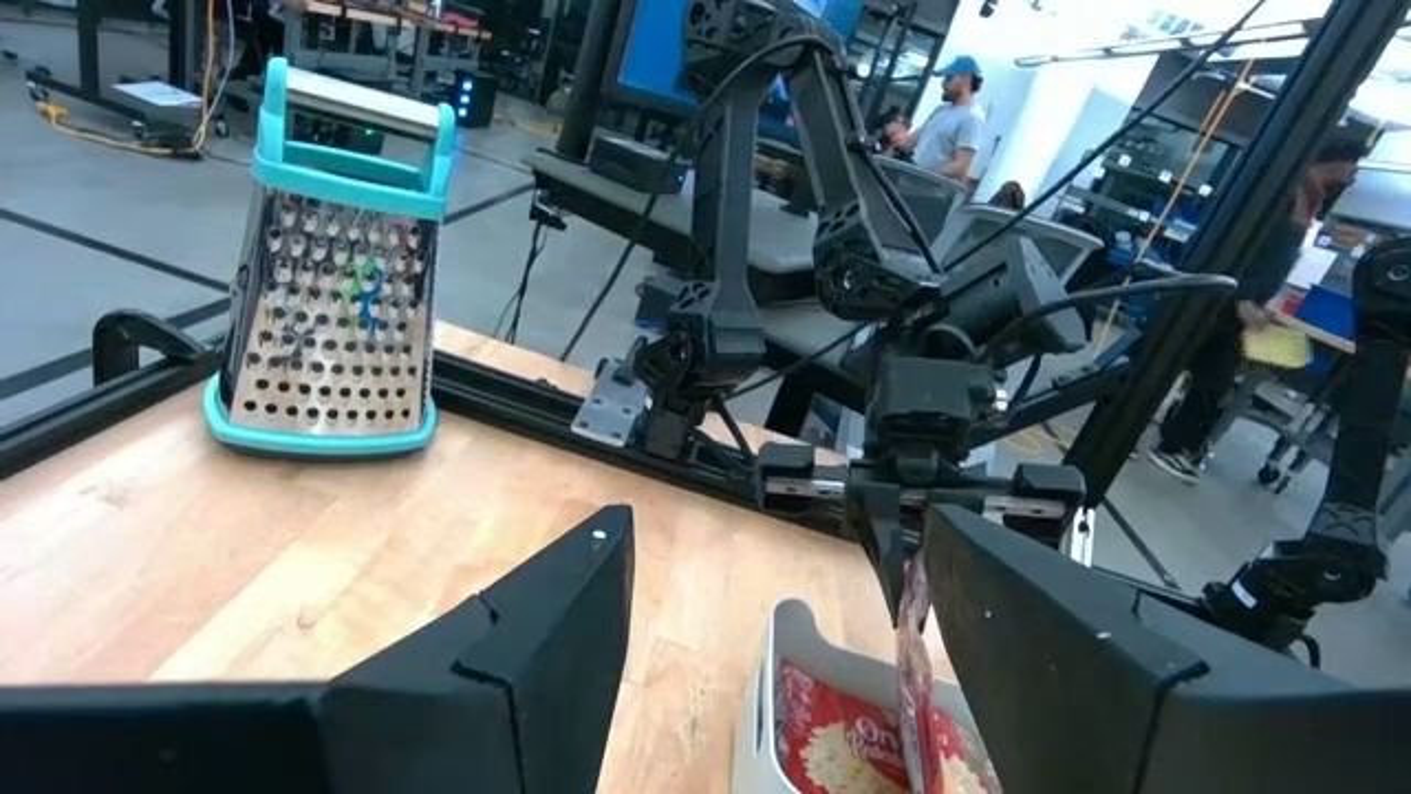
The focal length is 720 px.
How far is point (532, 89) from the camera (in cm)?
501.3
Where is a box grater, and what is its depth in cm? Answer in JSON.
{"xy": [320, 387], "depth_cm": 49.1}
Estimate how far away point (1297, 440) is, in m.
4.138
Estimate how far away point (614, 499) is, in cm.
59.5
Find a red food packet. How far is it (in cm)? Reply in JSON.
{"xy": [841, 739], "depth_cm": 37.8}
